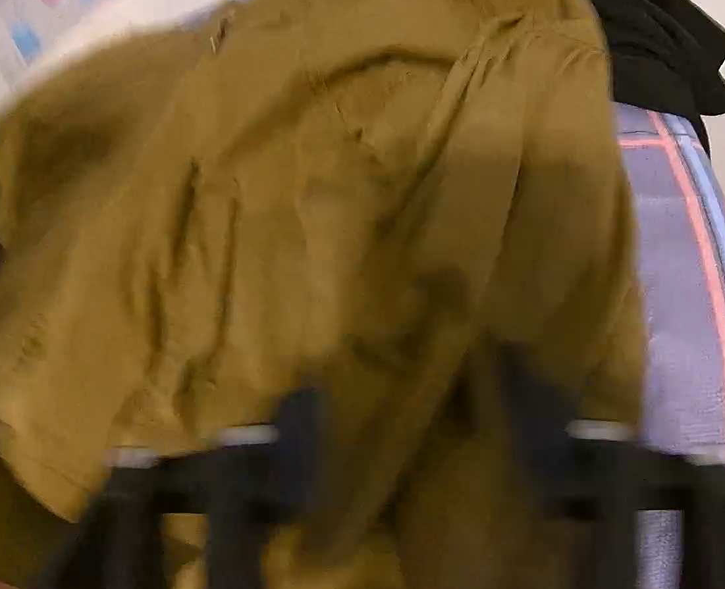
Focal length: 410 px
Relative to the camera, pixel (602, 6) sits at a depth of 17.5 centimetres.
In this photo, of pixel (643, 69) and pixel (119, 91), the more distant one is pixel (119, 91).
Relative to pixel (652, 12), pixel (112, 58) is further back by 17.4 centimetres.
Pixel (630, 2) has a depth from the camera of 17.8 centimetres.
Pixel (134, 66) appears at a camera distance of 33.5 centimetres.
